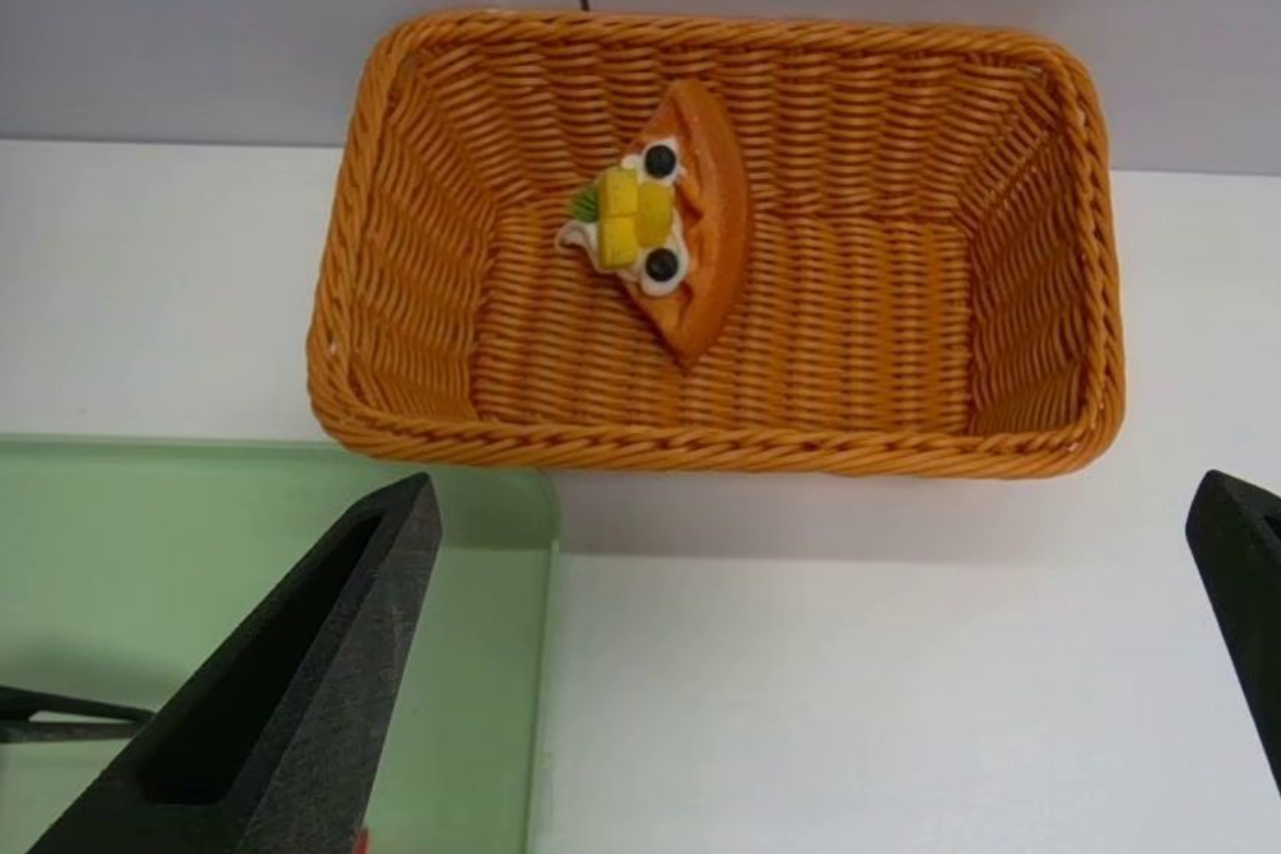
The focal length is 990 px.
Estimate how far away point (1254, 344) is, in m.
0.460
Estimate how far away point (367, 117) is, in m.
0.387
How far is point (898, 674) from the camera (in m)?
0.407
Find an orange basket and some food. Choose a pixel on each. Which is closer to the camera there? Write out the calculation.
Orange basket: at (916, 356), depth: about 44.2 cm
Food: at (660, 217), depth: about 38.0 cm
Depths: 38.0 < 44.2
Closer to the camera: food
